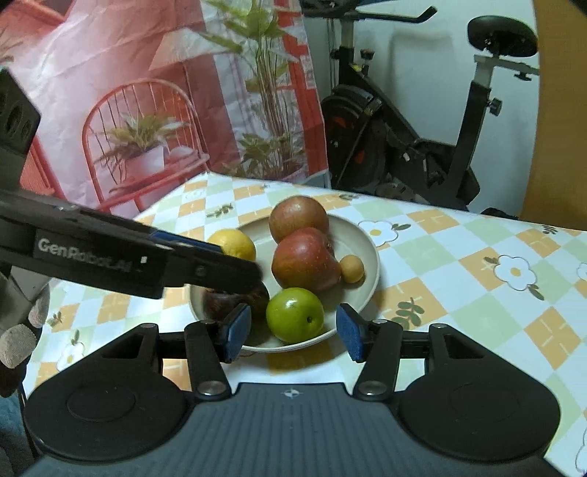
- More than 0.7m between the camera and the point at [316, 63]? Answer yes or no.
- yes
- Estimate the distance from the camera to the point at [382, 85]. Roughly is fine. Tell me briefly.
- 1.12m.
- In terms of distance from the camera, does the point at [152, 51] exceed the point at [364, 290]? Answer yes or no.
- yes
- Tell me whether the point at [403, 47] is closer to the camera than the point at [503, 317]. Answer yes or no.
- no
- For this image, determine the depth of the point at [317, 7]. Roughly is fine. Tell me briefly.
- Depth: 0.75m.
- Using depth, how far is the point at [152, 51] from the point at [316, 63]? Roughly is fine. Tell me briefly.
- roughly 0.84m
